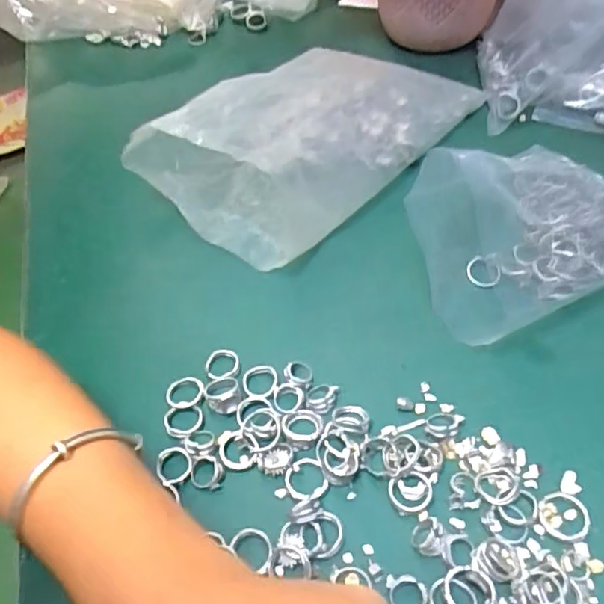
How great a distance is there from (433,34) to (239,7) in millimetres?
223

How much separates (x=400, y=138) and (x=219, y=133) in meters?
0.165

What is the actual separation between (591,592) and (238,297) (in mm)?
262

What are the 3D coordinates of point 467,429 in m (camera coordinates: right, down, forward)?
(0.093, 0.071, 0.326)

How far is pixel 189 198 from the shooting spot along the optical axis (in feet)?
1.508

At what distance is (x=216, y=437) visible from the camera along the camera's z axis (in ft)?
1.094

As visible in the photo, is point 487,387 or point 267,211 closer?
point 487,387

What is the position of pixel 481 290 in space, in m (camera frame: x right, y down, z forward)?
(0.119, -0.008, 0.389)

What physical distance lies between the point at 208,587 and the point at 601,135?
47.7cm

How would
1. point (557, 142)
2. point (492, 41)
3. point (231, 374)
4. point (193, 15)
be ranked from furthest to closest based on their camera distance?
point (193, 15) → point (492, 41) → point (557, 142) → point (231, 374)

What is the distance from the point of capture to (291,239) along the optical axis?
0.431 m

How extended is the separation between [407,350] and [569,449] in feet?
0.346

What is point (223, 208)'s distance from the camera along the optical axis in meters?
0.458

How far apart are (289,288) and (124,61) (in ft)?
1.375

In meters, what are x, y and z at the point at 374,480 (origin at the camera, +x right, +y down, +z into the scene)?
(0.038, 0.095, 0.309)

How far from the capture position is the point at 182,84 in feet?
2.046

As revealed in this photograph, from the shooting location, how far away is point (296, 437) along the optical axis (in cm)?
32.7

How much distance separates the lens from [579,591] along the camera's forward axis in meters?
0.268

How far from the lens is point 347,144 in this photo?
460mm

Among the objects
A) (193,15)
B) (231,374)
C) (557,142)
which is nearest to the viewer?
(231,374)

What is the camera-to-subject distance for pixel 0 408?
0.844 ft

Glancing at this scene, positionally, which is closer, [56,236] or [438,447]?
[438,447]

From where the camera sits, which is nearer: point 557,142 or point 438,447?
point 438,447
